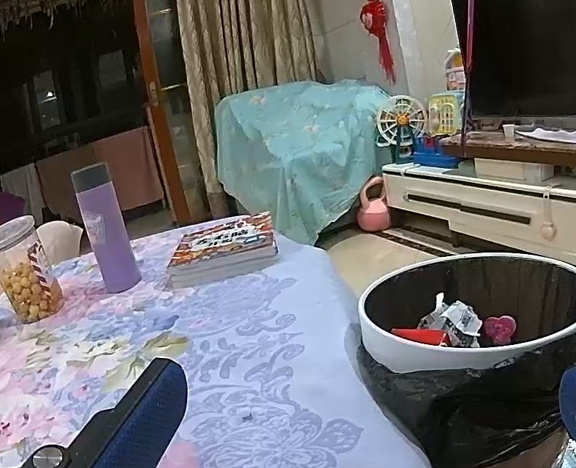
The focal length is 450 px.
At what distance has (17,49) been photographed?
3.04 metres

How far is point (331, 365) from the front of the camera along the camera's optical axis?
0.34 meters

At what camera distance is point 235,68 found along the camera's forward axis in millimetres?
2798

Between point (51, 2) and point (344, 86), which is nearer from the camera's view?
point (344, 86)

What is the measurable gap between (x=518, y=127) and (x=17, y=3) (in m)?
3.51

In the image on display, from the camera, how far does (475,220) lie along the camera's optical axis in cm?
159.0

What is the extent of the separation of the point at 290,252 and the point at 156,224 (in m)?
3.08

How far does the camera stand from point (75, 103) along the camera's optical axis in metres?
3.46

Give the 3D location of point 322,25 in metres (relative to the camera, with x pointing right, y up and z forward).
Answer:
(0.203, 1.483, 2.945)

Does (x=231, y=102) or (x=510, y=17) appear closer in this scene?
(x=510, y=17)

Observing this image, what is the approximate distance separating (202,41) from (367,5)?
3.608 ft

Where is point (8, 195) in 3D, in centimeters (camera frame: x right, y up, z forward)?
(-227.2, 29.6, 308.7)

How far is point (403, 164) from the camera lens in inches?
79.21

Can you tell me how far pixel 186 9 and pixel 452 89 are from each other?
1.75 m

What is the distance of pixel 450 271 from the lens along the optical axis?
1.415 feet

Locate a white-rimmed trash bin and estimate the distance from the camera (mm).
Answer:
[476,307], 429 mm

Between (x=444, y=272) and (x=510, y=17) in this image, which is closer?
(x=444, y=272)

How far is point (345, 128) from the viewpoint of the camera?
2.16 meters
